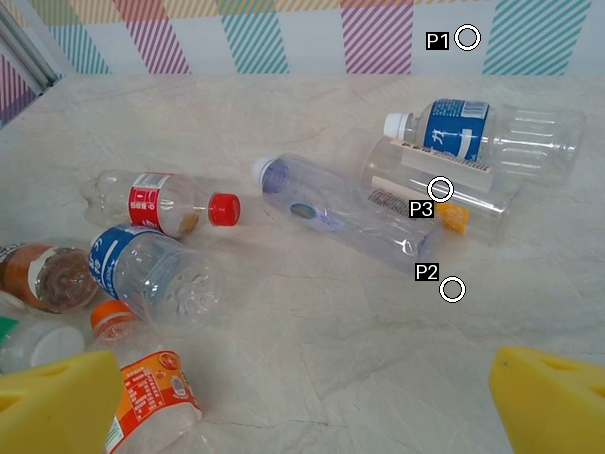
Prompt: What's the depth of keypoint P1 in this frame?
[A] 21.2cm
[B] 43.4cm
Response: B

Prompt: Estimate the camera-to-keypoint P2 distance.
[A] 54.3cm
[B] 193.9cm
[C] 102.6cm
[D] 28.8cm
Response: D

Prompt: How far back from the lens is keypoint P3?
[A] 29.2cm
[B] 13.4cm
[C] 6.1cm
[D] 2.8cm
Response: A

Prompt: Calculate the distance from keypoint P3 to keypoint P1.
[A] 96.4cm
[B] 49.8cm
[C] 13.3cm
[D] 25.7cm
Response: D

